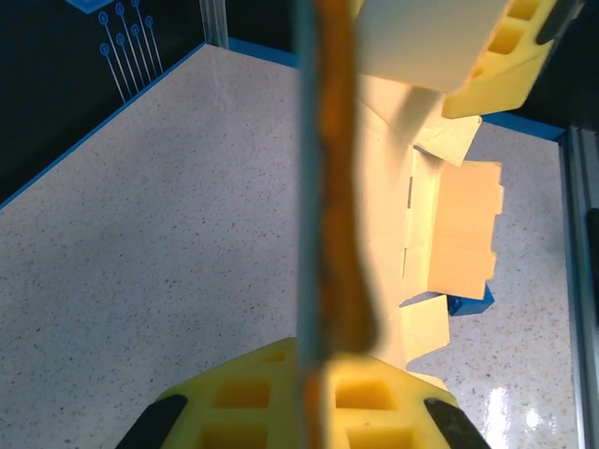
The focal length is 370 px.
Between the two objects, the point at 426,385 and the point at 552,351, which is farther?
the point at 552,351

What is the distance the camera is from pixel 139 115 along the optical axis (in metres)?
0.605

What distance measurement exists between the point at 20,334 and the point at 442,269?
0.415 metres

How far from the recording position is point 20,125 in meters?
0.482

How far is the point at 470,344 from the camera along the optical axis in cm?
39.7

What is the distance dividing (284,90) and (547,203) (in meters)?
0.475

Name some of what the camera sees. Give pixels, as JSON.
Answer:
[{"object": "blue cube", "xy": [468, 301]}, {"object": "sheet", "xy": [331, 187]}]

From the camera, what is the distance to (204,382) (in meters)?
0.067

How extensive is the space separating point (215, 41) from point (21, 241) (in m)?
0.561

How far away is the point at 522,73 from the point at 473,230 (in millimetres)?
135

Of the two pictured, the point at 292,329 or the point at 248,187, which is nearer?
the point at 292,329

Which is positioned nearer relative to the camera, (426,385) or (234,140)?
(426,385)

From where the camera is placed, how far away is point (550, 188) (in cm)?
55.7

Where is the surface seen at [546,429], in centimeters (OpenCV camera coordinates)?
(23.8, 19.9, 34.8)

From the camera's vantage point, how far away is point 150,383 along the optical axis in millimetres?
352

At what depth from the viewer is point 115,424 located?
33.0cm

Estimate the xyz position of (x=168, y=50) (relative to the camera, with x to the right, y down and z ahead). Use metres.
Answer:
(-0.252, -0.336, 0.698)

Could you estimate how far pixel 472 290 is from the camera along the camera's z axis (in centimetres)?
25.4
